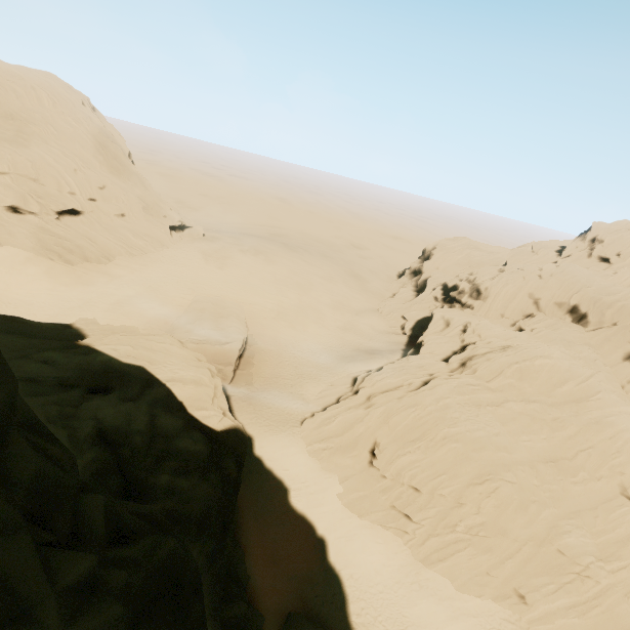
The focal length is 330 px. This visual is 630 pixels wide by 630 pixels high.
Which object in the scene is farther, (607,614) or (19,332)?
(607,614)

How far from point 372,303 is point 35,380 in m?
55.3

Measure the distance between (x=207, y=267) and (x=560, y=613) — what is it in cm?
5153

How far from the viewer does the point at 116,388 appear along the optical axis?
1877cm

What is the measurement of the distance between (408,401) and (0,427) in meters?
28.0

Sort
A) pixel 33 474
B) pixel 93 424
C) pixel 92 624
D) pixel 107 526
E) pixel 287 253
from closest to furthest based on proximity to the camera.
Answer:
pixel 92 624, pixel 33 474, pixel 107 526, pixel 93 424, pixel 287 253

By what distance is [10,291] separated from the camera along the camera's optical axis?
36.1 meters

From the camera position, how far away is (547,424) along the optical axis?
94.5 feet

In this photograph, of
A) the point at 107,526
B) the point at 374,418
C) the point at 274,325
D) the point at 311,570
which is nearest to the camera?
the point at 107,526

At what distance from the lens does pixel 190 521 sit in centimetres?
1701

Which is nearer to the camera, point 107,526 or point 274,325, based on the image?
point 107,526

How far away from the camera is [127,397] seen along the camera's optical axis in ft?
60.9

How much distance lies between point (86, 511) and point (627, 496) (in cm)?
3812

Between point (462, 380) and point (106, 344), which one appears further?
point (462, 380)

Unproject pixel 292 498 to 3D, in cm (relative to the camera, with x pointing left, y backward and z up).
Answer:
(188, -2756, -1531)

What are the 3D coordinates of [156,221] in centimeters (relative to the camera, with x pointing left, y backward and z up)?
(2471, -5061, 1449)

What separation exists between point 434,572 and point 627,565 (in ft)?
46.1

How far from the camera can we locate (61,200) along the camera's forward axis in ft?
132

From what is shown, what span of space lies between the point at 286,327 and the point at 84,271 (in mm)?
26444

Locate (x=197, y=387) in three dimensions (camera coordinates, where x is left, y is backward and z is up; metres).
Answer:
(7.45, -20.73, -4.60)

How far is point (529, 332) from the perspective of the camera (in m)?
40.8

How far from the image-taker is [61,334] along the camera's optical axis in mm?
23985

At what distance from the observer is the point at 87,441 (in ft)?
50.6
